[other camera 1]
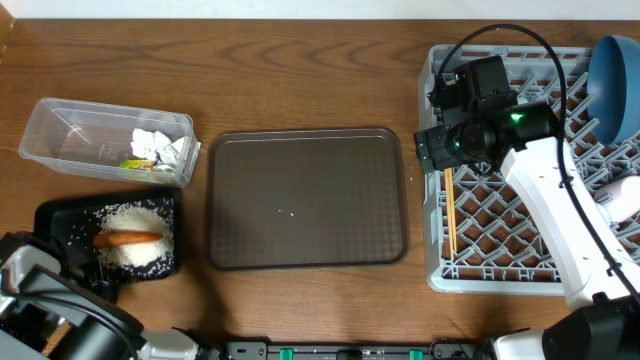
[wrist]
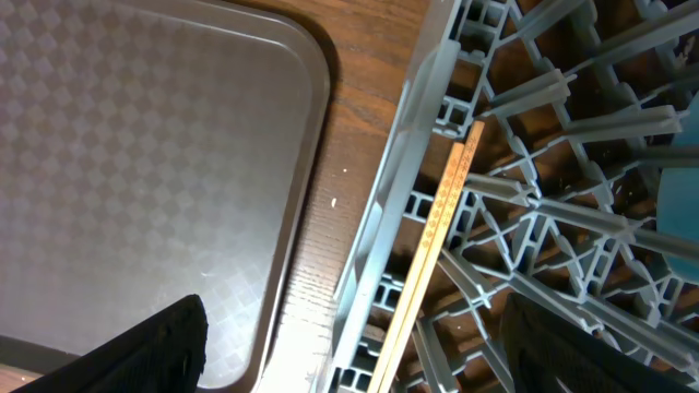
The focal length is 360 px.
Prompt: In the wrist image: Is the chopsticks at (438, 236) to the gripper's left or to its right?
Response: Right.

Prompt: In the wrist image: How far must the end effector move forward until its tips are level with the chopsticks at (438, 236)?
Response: 13.3 centimeters.

